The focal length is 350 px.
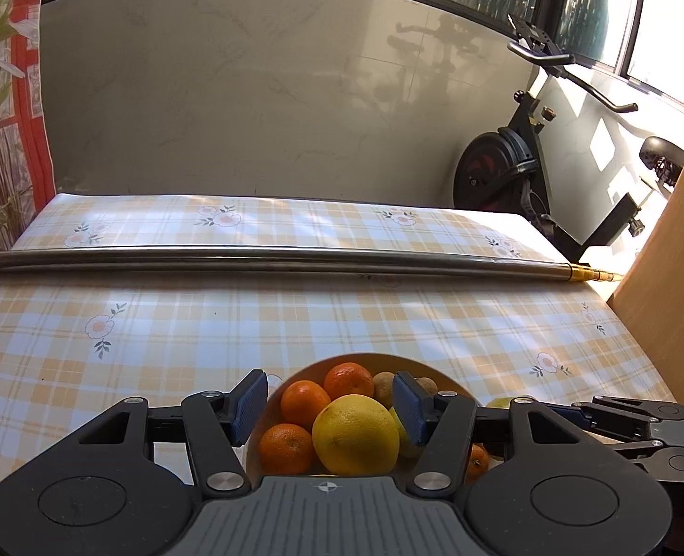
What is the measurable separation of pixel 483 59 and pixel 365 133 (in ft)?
2.21

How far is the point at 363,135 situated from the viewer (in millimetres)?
1444

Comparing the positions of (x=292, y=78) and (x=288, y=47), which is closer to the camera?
(x=288, y=47)

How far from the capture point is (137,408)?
0.08 m

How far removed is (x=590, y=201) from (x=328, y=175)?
112.7 cm

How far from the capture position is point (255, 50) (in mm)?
1123

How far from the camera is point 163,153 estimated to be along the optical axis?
129.3cm

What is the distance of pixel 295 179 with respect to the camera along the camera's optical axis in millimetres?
1514

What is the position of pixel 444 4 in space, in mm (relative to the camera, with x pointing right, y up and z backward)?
(455, 1190, -1131)

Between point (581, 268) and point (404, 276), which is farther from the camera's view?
point (581, 268)

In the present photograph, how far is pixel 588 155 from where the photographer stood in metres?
1.08

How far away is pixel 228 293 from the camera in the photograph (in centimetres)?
34.9

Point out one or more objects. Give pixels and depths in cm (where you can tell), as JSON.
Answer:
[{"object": "long steel pole", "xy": [265, 259], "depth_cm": 37.2}, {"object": "exercise bike", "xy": [532, 153], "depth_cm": 107.7}, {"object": "big yellow citrus", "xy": [356, 435], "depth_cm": 19.0}, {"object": "tan bowl", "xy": [420, 368]}, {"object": "wooden panel", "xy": [664, 259]}]

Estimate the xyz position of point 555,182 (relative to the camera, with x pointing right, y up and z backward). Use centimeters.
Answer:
(89.3, 40.9, -123.3)

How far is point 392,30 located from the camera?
1160 mm

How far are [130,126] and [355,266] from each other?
134.2 centimetres

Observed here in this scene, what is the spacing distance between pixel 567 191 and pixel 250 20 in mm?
1415

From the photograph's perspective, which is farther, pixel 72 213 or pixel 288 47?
pixel 288 47
